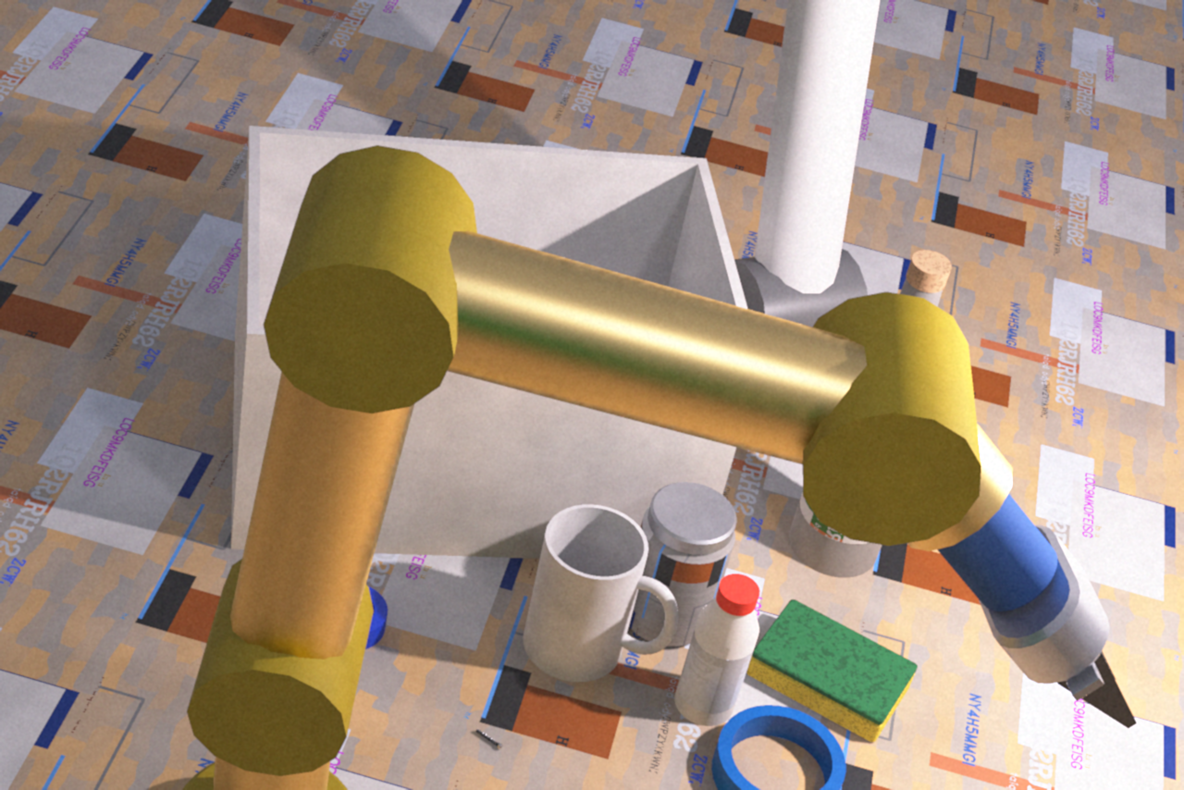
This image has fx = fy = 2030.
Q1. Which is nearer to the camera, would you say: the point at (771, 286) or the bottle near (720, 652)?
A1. the bottle near (720, 652)

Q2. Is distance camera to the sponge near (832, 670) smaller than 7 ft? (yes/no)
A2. yes

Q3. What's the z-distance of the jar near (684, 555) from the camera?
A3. 5.0 ft

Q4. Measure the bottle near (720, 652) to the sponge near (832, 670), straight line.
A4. 0.4 ft

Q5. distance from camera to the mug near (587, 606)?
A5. 4.9 ft

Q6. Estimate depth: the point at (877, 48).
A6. 7.7 ft

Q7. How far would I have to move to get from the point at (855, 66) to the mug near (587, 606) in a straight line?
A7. 1.6 ft

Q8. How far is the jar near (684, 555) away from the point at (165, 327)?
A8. 1.8 ft

